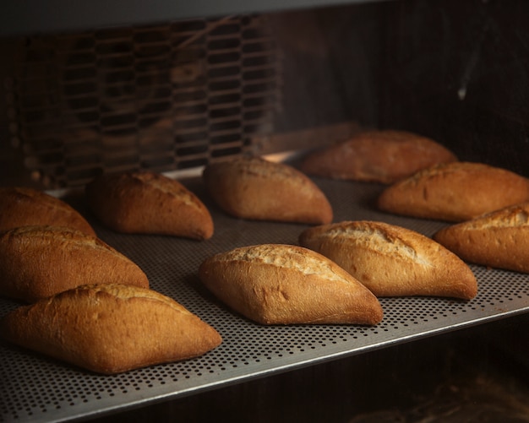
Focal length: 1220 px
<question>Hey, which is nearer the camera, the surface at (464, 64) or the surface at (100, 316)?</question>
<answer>surface at (100, 316)</answer>
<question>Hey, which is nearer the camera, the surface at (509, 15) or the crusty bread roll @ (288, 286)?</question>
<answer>crusty bread roll @ (288, 286)</answer>
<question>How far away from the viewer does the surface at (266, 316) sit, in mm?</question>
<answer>928</answer>
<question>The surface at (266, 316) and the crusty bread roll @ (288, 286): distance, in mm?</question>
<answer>28</answer>
